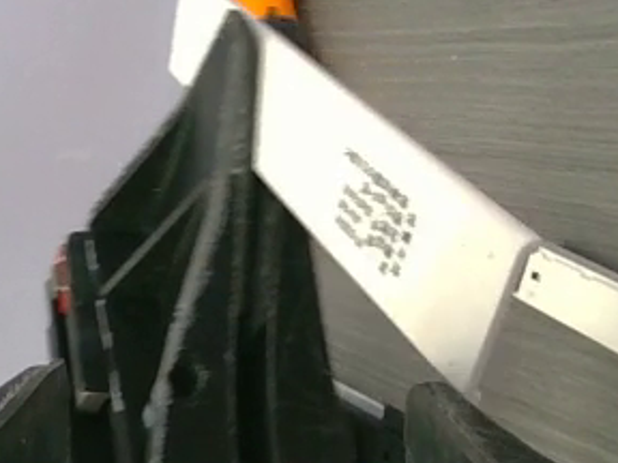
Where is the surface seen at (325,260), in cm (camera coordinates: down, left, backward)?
(2.1, -1.0, -65.5)

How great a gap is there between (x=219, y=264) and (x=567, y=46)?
13.16 inches

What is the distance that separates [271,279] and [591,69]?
0.313 meters

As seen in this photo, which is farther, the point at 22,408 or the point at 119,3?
the point at 119,3

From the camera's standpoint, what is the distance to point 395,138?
0.161 m

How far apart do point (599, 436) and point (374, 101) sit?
26.8 centimetres

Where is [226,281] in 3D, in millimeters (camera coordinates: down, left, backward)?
(12, 19, -209)

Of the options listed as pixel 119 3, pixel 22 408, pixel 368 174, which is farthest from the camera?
pixel 119 3

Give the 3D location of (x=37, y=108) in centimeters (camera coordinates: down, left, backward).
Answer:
(-10.3, 22.8, -77.1)

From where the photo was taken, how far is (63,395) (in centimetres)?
14.4

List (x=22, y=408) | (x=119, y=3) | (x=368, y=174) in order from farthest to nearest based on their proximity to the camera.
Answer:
(x=119, y=3) → (x=368, y=174) → (x=22, y=408)

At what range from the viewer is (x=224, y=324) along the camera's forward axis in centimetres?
20.9

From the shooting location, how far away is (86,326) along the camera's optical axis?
23.5 centimetres

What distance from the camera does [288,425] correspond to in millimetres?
214

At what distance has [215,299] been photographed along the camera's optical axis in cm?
20.8

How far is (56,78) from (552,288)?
1.592 feet

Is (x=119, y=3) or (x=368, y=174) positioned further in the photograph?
(x=119, y=3)

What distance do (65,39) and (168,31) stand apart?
9.2 centimetres

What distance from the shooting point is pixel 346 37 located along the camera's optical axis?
65.3 centimetres

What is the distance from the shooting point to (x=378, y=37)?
2.041ft

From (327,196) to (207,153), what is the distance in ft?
0.143

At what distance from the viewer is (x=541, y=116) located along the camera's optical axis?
1.637 feet
